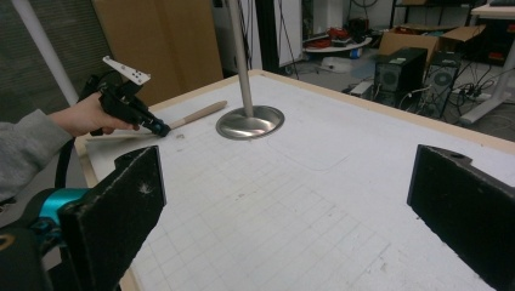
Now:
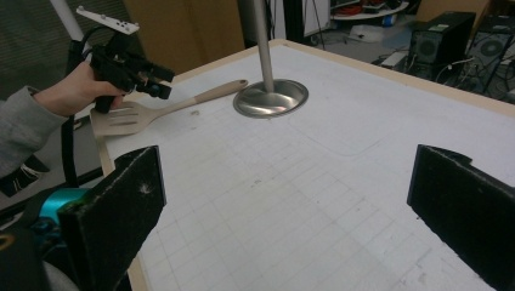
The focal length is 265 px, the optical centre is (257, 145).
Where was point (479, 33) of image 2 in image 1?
[431, 66]
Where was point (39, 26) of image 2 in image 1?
[13, 53]
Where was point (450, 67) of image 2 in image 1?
[410, 95]
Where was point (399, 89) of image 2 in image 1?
[362, 113]
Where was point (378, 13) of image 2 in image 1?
[345, 47]
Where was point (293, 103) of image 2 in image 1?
[271, 126]
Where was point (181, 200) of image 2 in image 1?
[171, 215]
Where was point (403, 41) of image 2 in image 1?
[369, 72]
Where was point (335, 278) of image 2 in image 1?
[312, 272]
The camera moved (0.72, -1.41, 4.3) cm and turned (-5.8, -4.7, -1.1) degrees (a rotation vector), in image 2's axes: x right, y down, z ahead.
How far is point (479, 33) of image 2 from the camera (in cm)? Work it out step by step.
Same point in image 1: (431, 66)
Lens distortion: small
Without the rotation = (431, 66) rotated by (5.8, 4.7, 1.1) degrees = (473, 34)
Shift in x = 473 - 479 = -6 px, too small to triangulate
Estimated depth ≈ 134.3 cm
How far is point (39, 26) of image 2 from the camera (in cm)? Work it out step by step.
Same point in image 1: (13, 53)
Lens distortion: small
Without the rotation = (13, 53) rotated by (5.8, 4.7, 1.1) degrees = (44, 25)
Shift in x = 44 - 39 = 5 px, too small to triangulate
Estimated depth ≈ 222.2 cm
